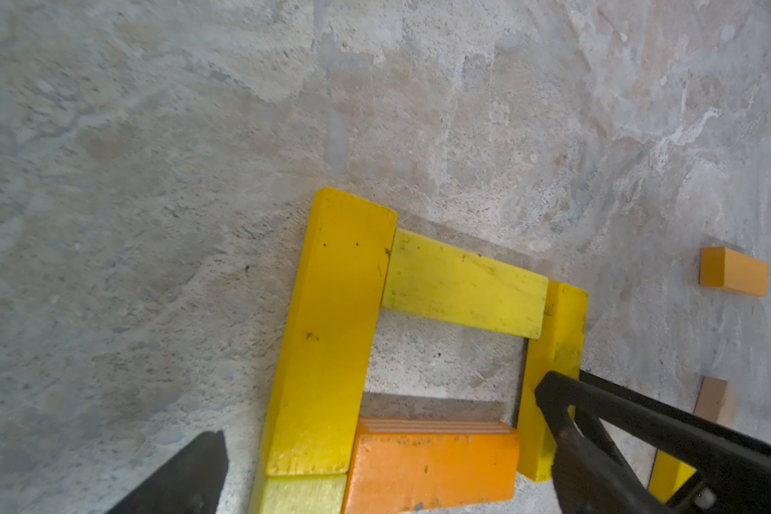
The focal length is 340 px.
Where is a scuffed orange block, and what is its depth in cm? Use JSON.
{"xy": [734, 272], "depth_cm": 26.6}
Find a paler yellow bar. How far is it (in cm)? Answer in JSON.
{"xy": [446, 283], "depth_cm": 13.7}
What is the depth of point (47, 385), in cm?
9.2
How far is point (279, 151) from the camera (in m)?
0.120
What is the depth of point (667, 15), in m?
0.247
